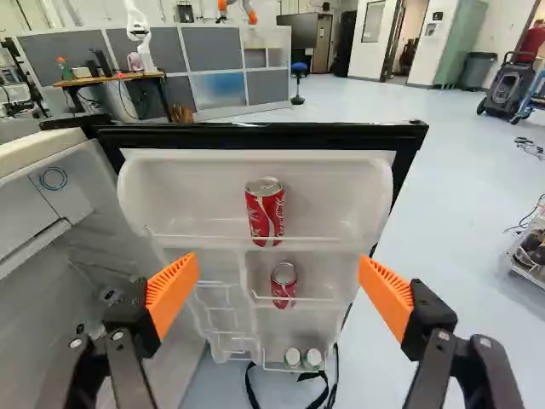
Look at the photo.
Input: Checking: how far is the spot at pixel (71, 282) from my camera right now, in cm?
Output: 57.4
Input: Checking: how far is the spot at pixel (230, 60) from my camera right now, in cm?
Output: 307.0
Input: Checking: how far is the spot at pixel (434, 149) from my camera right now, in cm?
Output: 229.0
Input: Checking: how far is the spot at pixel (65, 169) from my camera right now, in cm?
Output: 33.5
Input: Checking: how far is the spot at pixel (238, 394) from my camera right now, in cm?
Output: 66.4
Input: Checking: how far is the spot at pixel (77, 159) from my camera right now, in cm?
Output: 31.7
